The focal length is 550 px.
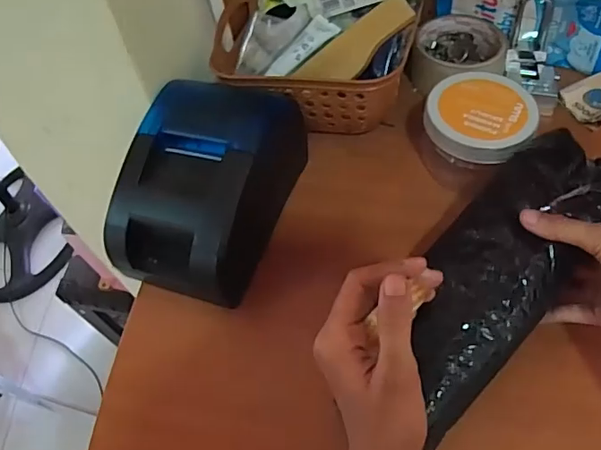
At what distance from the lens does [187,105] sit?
41.4 centimetres

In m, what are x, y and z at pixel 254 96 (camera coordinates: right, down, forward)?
(-0.037, -0.098, 0.413)

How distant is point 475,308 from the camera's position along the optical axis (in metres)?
0.32

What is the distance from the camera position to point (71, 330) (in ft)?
4.01

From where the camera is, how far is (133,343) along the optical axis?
404 millimetres

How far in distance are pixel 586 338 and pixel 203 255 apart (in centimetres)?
27.8

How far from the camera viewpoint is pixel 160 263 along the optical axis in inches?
15.99

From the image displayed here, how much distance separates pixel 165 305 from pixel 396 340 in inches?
8.51

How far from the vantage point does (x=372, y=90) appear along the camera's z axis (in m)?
0.42

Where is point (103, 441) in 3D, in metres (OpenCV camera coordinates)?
(-0.152, 0.148, 0.365)

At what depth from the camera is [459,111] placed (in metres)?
0.41

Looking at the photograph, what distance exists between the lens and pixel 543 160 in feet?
1.15

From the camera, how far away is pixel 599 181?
336mm

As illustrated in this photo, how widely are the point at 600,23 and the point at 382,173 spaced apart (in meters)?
0.26

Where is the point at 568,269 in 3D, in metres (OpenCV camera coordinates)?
(0.182, 0.027, 0.346)
